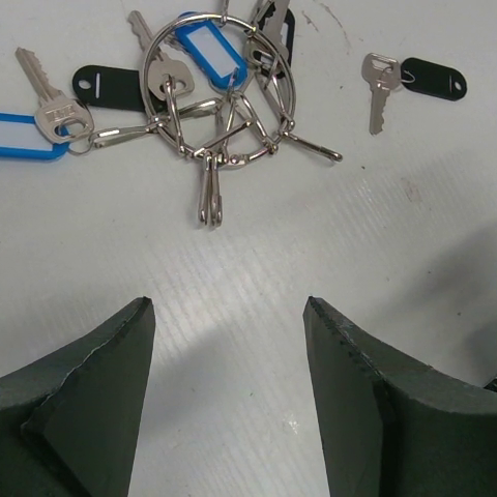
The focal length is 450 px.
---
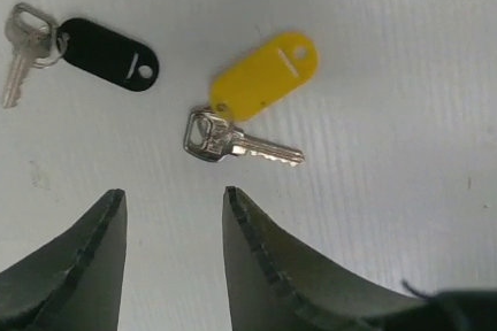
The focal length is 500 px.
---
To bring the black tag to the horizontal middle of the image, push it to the right.
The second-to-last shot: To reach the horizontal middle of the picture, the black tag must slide left.
